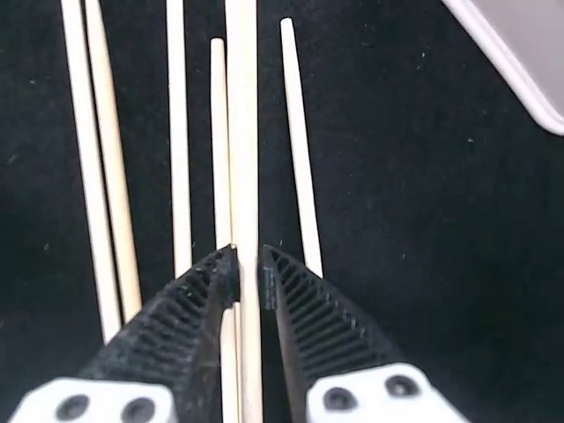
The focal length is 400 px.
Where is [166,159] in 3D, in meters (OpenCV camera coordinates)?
(-0.041, -0.017, 0.148)

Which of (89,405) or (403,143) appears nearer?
(89,405)

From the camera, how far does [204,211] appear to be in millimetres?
148

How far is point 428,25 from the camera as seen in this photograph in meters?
0.154

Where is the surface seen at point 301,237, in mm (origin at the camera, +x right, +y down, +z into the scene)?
(9, 12, 150)

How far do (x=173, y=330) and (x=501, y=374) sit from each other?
0.438 feet

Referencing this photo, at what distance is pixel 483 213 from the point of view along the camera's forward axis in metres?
0.155

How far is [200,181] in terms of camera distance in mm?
148

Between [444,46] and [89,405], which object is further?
[444,46]

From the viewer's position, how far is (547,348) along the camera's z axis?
157 millimetres

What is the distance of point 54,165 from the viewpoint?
0.145m

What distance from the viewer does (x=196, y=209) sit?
0.485 ft

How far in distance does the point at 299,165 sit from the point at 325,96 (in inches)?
1.10

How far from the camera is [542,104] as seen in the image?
15.1 cm

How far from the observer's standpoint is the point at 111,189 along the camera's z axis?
14.5cm

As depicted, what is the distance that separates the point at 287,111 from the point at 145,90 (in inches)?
2.08

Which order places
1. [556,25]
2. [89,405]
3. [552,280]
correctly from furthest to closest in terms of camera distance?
1. [552,280]
2. [556,25]
3. [89,405]

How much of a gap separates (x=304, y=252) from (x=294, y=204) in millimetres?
18

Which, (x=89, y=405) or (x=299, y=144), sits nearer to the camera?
(x=89, y=405)

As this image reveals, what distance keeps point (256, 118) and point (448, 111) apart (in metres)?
0.074

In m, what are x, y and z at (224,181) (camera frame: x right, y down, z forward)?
(-0.020, -0.009, 0.148)

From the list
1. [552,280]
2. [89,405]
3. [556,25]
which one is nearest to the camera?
[89,405]
